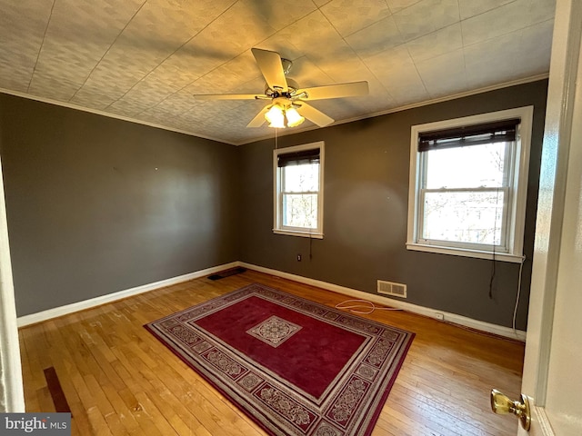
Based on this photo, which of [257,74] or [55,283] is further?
[55,283]

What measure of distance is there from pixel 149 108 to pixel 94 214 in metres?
1.50

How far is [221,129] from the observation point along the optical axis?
3.66m

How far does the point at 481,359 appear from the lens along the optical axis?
2023 millimetres

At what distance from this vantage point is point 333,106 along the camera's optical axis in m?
2.77

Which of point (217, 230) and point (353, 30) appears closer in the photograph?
point (353, 30)

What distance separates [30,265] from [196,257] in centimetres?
194

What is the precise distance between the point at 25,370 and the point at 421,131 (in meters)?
4.27

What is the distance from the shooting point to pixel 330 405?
1588 mm

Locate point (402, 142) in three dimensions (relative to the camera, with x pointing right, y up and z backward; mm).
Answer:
(1321, 901, -2811)

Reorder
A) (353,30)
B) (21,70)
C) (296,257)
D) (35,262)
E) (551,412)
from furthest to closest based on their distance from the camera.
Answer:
1. (296,257)
2. (35,262)
3. (21,70)
4. (353,30)
5. (551,412)

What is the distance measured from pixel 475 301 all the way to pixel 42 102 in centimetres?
506

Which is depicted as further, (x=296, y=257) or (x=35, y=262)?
(x=296, y=257)

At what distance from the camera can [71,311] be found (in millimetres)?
2814

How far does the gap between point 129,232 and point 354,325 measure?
3.16 metres

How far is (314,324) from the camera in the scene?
256 cm

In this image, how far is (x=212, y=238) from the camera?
430 cm

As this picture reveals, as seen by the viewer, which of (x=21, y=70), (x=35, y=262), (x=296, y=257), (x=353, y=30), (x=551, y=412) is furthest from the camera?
(x=296, y=257)

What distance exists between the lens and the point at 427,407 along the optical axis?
61.9 inches

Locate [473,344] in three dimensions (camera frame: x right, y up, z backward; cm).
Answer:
(170, -119, -221)

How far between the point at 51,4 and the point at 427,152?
3.28 metres

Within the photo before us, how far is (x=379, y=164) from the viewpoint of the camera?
2.99 meters

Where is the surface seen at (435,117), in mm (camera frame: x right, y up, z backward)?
(1581, 1102, -2600)
